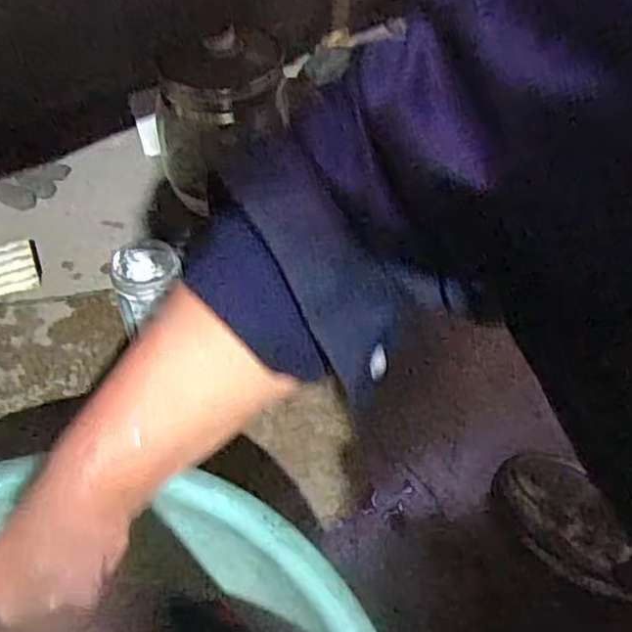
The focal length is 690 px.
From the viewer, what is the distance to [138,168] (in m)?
0.89

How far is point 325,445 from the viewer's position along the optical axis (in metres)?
0.62

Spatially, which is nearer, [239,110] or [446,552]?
[446,552]

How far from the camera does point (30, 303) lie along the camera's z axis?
0.73 metres

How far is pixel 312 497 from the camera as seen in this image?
23.73 inches

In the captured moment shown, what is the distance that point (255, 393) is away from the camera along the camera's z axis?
30.7 centimetres

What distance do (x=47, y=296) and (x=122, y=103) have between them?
0.34 meters

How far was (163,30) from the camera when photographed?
0.83 meters

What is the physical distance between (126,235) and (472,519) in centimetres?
49.2

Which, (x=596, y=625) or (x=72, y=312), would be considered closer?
(x=596, y=625)

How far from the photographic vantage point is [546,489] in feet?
1.81

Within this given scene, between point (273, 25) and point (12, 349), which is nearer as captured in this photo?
point (12, 349)

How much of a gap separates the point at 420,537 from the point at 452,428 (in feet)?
0.34

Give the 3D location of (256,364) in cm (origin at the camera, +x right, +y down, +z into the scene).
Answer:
(-2.6, 2.1, 30.0)

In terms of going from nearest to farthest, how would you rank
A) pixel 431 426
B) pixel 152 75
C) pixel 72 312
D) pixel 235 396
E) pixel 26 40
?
pixel 235 396
pixel 431 426
pixel 72 312
pixel 26 40
pixel 152 75

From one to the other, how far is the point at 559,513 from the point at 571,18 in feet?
1.36

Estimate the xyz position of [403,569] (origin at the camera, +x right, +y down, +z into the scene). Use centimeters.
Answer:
(7.1, 20.7, 56.5)

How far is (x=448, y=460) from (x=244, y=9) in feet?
2.12

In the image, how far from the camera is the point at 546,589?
1.813ft

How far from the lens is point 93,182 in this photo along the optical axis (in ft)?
2.90

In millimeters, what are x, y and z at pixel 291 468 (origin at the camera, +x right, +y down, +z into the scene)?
(-23, 136, 612)

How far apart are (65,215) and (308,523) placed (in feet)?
1.59

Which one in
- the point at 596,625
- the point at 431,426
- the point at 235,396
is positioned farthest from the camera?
the point at 431,426
